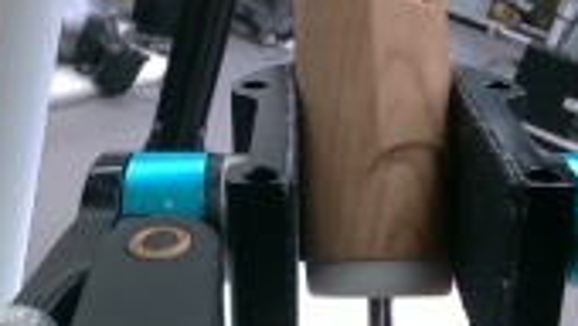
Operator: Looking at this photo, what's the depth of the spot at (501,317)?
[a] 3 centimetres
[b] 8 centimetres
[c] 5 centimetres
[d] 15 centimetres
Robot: [b]
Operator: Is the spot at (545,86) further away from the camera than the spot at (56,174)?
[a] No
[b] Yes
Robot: [b]
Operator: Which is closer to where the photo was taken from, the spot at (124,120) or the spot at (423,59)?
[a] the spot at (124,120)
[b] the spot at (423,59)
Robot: [b]
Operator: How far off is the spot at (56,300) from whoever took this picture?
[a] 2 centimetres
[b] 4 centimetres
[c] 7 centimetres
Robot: [c]
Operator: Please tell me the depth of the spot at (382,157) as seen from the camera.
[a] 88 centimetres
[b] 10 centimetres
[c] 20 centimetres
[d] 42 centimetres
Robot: [b]
